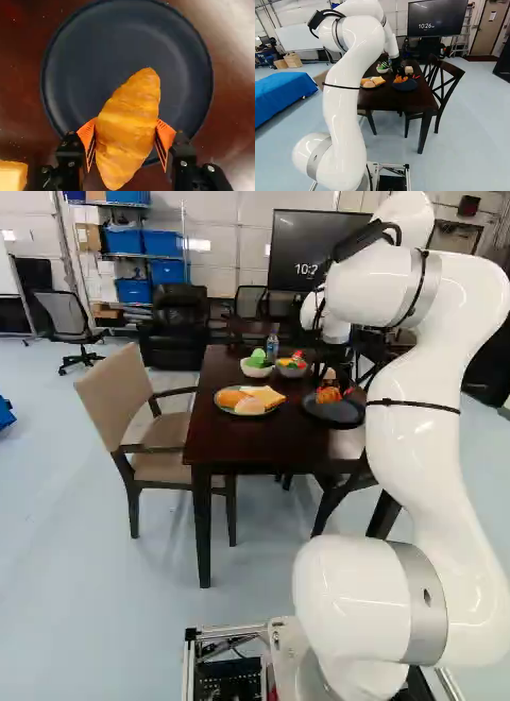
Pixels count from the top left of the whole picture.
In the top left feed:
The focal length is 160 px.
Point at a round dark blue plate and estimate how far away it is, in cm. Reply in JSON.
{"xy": [97, 45], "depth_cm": 24.1}
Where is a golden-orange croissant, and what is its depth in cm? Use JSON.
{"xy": [127, 126], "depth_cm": 15.2}
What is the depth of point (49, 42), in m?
0.23
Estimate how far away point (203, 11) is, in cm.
24.2
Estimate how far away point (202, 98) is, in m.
0.24
